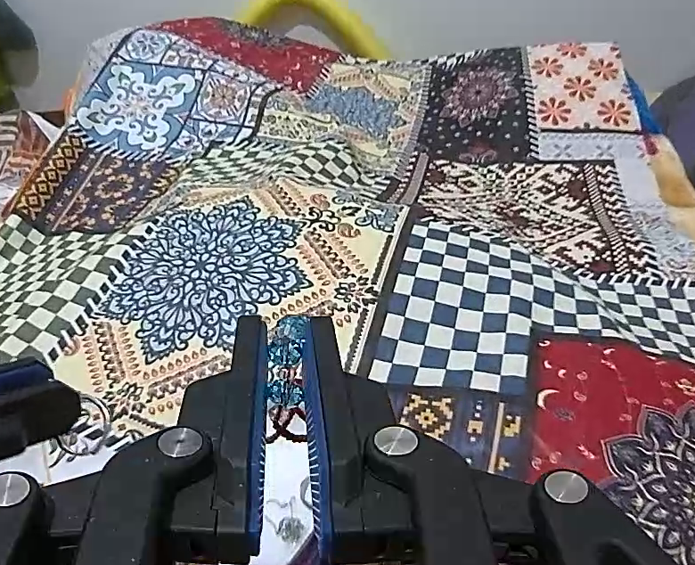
Of the spot at pixel 582,523 and the bed at 470,252, the one nearer the lens is the spot at pixel 582,523.
Of the spot at pixel 36,487 and the spot at pixel 215,138, the one nearer the lens is the spot at pixel 36,487.
Of the spot at pixel 683,205 and the spot at pixel 348,44, the one nearer the lens is the spot at pixel 683,205.
The distance between the lens and the spot at pixel 465,138 is 0.609 m.
The range from the camera to the spot at pixel 88,68 is 0.640 m.
The distance separating the bed at 470,252 and the spot at pixel 465,138 is roughly 0.293 m.
